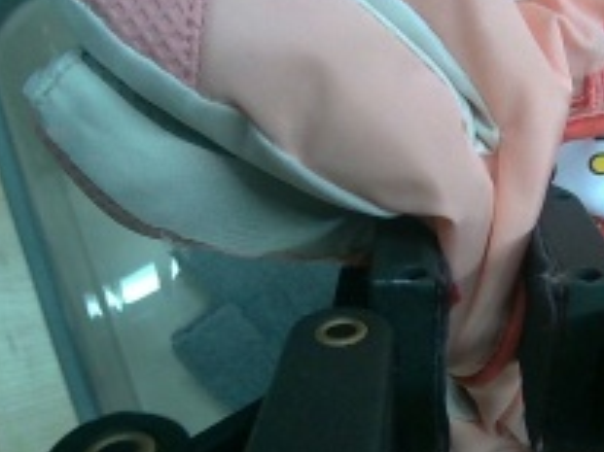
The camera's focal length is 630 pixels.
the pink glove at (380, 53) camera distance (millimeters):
74
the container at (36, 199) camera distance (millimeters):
271
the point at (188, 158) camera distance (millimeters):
80
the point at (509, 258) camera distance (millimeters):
85
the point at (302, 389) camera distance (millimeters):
62
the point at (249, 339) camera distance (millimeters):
257
